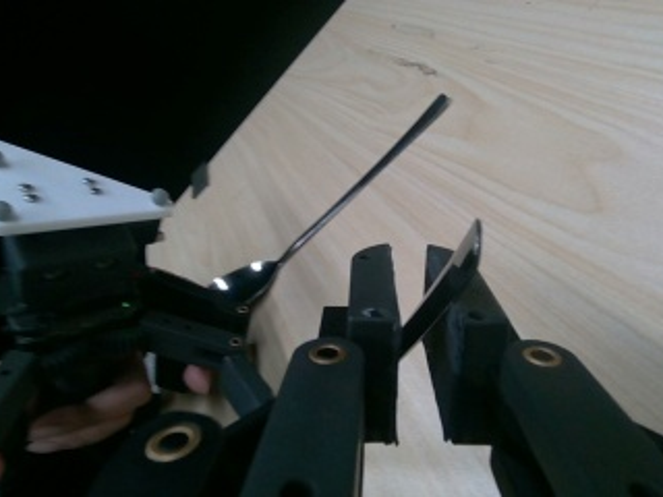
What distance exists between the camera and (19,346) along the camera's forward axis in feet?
0.63

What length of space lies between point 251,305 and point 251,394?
0.08 m

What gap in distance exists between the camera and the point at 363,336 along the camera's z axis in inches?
2.97

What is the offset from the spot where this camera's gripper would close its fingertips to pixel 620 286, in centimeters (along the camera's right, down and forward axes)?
(7.3, 0.5, 2.1)

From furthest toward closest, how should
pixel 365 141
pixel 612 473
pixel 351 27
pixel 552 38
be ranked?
pixel 351 27 → pixel 365 141 → pixel 552 38 → pixel 612 473

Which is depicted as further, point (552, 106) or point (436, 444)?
point (552, 106)

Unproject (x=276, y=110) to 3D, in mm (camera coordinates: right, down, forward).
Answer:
(-47, -121, 398)

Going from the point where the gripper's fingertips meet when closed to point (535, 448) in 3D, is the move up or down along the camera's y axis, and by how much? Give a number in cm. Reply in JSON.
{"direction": "down", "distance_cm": 1.7}

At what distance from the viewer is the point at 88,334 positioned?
8.03 inches

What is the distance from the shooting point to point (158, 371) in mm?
219

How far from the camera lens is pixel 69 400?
8.55 inches

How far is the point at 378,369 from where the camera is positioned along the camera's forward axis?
0.08 meters

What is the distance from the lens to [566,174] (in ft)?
0.54

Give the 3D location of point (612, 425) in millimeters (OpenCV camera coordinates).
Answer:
(34, 21, 52)

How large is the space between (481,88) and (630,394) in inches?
6.35

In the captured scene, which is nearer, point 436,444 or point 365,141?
point 436,444

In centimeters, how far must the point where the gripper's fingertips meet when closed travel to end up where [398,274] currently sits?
9.0

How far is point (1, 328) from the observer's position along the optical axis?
0.656ft

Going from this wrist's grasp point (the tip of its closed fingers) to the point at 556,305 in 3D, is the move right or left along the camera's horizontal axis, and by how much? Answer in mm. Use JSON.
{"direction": "right", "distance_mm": 58}

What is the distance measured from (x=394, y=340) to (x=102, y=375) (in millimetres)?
194

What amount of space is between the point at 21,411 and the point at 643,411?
21.0 cm

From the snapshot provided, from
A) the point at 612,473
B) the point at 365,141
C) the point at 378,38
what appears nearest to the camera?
the point at 612,473

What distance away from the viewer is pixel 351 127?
294mm

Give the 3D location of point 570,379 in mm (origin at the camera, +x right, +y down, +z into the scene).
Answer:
(33, 18, 60)

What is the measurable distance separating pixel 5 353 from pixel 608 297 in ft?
0.77

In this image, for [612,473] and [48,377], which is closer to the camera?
[612,473]

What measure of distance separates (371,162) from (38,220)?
161mm
